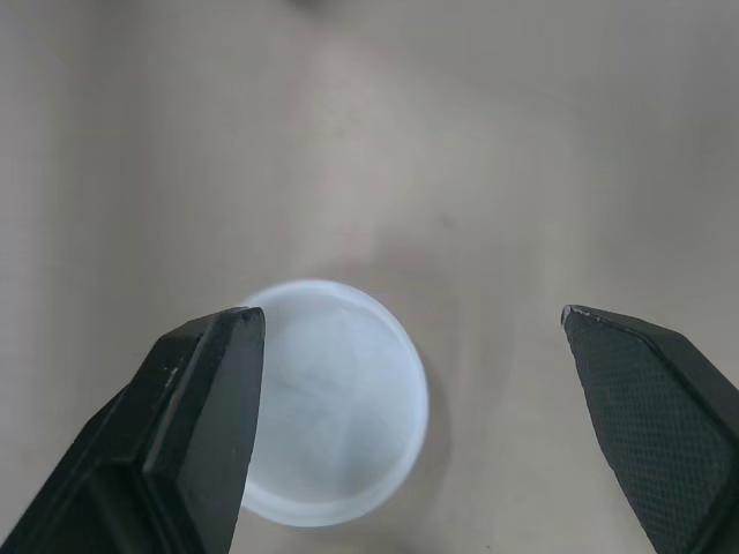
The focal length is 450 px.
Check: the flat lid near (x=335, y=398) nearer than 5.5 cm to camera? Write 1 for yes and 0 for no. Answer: 0
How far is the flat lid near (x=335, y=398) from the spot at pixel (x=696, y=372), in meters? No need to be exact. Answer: They're about 0.08 m apart.
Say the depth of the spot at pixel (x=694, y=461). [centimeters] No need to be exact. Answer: Looks like 6 cm.
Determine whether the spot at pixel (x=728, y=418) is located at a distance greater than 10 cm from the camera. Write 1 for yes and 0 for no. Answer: 0
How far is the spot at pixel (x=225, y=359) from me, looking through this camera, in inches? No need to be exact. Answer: Its depth is about 3 in.
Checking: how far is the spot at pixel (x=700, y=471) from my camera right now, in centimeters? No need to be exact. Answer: It's about 6 cm away.
